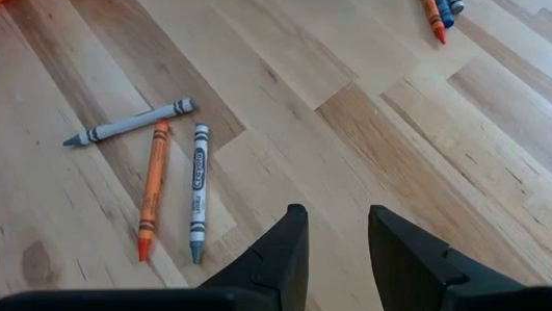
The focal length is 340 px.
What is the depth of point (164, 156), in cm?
22.5
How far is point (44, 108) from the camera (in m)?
0.243
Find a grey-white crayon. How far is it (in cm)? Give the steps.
Position in the image: (183, 105)
Edge pixels: (63, 144), (193, 103)
Size in pixels = √((193 − 63)² + (144 − 103)²) = 136 px
Physical size ≈ 9.2 cm
Depth = focal length × physical size ÷ size in pixels = 340 × 9.2 ÷ 136 = 23.0 cm
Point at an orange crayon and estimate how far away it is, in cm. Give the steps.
Position in the image: (160, 138)
Edge pixels: (141, 260), (164, 121)
Size in pixels = √((164 − 141)² + (260 − 121)²) = 141 px
Physical size ≈ 9.2 cm
Depth = focal length × physical size ÷ size in pixels = 340 × 9.2 ÷ 141 = 22.2 cm
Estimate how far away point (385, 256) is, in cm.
8.7
